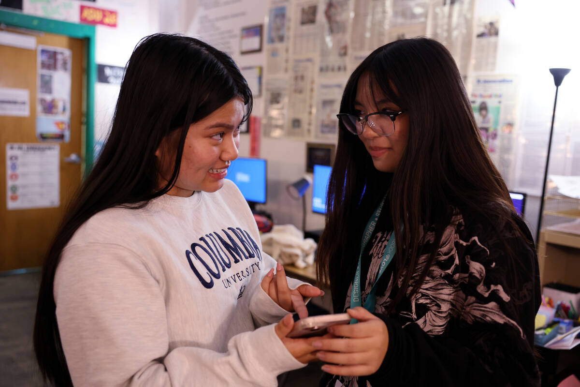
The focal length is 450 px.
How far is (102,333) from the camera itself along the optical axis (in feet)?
2.57

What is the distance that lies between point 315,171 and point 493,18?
1.40m

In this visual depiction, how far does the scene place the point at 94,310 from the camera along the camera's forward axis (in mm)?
782

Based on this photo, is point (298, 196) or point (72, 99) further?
point (72, 99)

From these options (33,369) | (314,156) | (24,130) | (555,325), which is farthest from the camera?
(24,130)

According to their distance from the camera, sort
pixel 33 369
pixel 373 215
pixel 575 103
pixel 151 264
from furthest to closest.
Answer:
pixel 33 369, pixel 575 103, pixel 373 215, pixel 151 264

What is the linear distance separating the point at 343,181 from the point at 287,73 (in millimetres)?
2573

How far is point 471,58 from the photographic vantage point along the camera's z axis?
2.53 meters

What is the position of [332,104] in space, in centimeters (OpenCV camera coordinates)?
(31, -65, 331)

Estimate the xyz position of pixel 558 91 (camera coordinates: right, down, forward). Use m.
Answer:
(1.30, -0.49, 2.19)

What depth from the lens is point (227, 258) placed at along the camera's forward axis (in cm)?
107

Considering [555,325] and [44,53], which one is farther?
[44,53]

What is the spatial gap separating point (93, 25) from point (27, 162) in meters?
1.51

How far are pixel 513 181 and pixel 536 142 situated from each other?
23 cm

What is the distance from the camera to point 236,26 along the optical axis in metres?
4.18

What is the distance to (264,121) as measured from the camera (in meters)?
3.94

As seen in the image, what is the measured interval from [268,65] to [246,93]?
294 cm

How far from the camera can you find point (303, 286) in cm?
109

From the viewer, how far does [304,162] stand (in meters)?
3.58

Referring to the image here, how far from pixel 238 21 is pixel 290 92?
1.02 meters

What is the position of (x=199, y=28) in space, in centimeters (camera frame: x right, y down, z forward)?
(-94, -171, 470)

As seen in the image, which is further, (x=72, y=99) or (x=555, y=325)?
(x=72, y=99)

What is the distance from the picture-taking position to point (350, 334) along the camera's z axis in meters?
0.75
